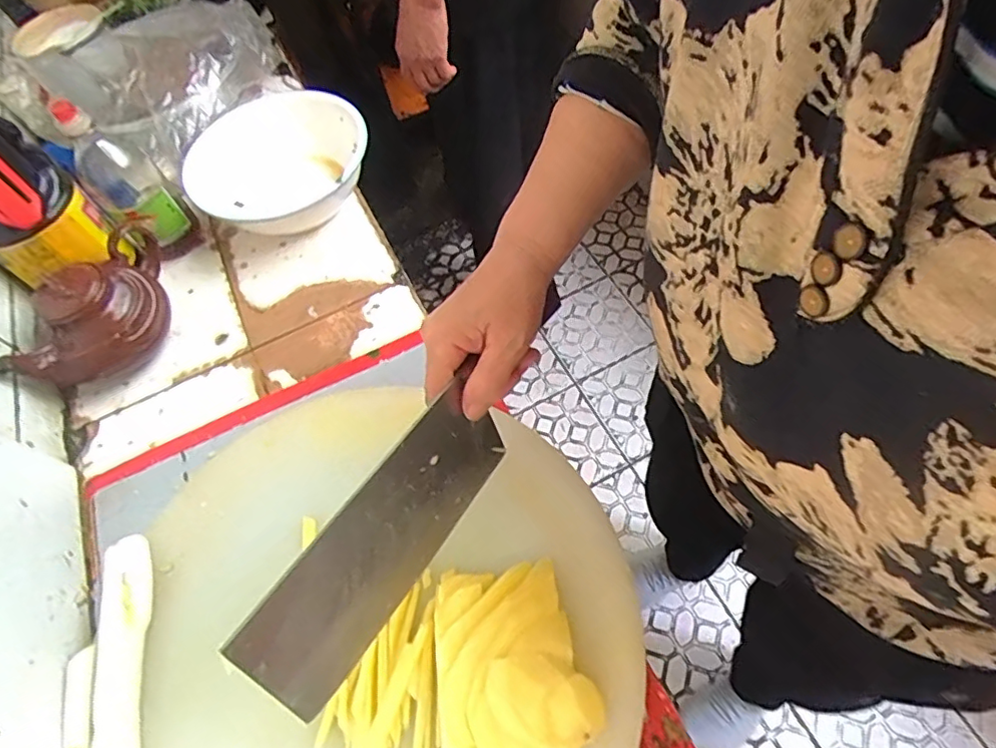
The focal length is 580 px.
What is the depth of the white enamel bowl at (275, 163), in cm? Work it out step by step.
Edges: (182, 163), (362, 163)
Real span ≈ 22.0 cm
Apparent span = 362 − 182 = 180 px
Depth = focal length × real span ÷ apparent span = 580 × 22.0 ÷ 180 = 70.9 cm
